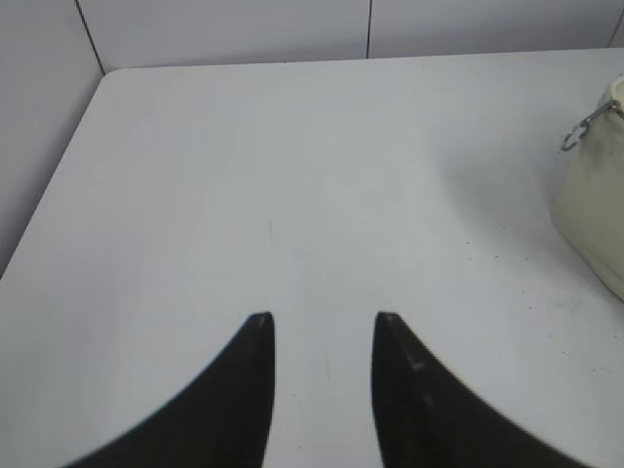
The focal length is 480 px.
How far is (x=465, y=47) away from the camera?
72.9 centimetres

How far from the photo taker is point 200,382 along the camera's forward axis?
0.09 metres

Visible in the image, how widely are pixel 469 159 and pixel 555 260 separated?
0.489 ft

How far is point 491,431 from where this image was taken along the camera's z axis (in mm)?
71

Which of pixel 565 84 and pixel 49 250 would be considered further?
pixel 565 84

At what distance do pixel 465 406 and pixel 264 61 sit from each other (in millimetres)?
698

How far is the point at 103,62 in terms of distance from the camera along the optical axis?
0.69m

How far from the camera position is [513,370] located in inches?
14.50

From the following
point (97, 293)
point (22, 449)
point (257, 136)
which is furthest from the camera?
point (257, 136)

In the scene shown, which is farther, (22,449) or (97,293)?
(97,293)

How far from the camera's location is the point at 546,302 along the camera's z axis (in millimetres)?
408

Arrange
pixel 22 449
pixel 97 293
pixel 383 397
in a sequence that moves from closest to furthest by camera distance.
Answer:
pixel 383 397 < pixel 22 449 < pixel 97 293

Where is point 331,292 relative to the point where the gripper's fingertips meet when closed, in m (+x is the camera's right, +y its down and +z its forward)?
(0.014, 0.033, 0.300)

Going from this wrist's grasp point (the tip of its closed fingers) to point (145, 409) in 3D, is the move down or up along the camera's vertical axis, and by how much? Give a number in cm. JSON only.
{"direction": "down", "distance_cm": 11.0}

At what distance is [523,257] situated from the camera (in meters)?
0.44

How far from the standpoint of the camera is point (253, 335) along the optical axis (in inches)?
4.00

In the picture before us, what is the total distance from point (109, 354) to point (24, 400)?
0.214 feet

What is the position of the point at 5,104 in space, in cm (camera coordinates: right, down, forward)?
(-30.8, -11.4, 48.5)

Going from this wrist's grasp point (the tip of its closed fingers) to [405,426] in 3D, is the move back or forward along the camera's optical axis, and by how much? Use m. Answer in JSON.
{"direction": "back", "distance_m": 0.036}

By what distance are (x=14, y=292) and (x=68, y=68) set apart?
1.035ft

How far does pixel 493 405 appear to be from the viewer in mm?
351

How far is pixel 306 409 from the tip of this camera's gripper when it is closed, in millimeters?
256

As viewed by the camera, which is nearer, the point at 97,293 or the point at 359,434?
the point at 359,434

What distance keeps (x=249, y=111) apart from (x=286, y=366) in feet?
1.14

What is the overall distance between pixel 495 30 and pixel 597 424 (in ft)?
1.86

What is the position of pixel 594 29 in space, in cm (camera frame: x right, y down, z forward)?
(42.2, -28.2, 72.3)

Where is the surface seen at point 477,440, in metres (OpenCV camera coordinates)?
(0.023, 0.031, 0.068)
